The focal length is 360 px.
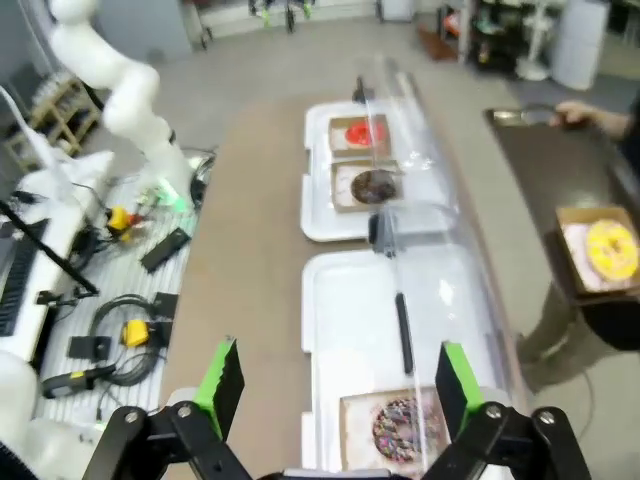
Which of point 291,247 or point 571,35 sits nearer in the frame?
point 291,247

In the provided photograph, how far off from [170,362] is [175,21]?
3.979m

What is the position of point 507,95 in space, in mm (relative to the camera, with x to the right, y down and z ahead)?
(1464, -1202, 2410)

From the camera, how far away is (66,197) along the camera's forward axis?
1054mm

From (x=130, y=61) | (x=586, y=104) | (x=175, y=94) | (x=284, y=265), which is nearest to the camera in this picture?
(x=284, y=265)

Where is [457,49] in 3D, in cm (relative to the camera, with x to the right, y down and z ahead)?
(126.7, -185.0, 285.0)

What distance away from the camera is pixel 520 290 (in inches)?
58.65

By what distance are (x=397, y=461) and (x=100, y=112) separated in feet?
12.619

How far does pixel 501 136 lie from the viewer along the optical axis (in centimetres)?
50.7

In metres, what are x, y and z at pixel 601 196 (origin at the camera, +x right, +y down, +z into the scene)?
(0.390, -0.072, 0.393)

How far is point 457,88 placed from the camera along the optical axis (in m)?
2.513

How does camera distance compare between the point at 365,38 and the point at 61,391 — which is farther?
the point at 365,38

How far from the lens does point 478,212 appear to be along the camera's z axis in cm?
177.5

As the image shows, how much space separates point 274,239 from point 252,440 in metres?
0.383

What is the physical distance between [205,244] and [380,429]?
0.504 meters

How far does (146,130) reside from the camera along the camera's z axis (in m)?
0.826

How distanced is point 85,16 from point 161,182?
1.714 ft

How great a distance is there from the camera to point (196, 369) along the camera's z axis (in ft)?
1.883

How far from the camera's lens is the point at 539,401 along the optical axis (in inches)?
46.19

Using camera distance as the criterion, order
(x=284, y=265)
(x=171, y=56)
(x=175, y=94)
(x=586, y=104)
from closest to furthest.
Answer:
1. (x=284, y=265)
2. (x=586, y=104)
3. (x=175, y=94)
4. (x=171, y=56)

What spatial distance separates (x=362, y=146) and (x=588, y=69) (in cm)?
283.8

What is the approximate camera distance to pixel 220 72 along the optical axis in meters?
3.183

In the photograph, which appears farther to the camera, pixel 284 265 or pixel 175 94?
pixel 175 94
